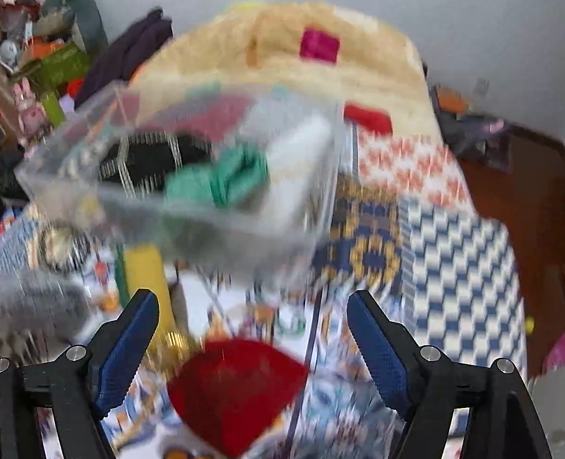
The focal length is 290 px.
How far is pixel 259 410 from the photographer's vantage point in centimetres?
14.4

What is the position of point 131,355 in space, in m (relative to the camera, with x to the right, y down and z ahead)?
(-0.046, 0.040, 0.075)

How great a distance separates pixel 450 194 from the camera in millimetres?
339

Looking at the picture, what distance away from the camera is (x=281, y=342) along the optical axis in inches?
7.16

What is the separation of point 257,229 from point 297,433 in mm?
126

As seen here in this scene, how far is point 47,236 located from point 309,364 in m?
0.275

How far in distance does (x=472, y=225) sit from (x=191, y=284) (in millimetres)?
269

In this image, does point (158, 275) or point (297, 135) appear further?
point (297, 135)

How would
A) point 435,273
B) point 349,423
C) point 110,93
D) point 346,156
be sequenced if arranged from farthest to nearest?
point 346,156
point 110,93
point 435,273
point 349,423

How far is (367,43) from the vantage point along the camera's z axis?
550 millimetres

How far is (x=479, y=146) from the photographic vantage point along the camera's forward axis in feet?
3.460

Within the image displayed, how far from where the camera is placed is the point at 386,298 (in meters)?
0.203

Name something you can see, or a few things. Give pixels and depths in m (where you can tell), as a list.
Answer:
- red cloth [236,389]: 0.147 m
- clear plastic box [185,173]
- patchwork bedspread [456,239]: 0.239 m
- green cloth [227,183]: 0.157 m

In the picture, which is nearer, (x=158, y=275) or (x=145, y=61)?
(x=158, y=275)

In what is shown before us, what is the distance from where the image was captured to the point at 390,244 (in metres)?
0.233

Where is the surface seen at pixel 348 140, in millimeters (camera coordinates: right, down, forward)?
(98, -128, 399)

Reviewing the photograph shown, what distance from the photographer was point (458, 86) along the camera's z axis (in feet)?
4.103

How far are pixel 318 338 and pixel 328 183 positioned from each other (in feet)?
0.331
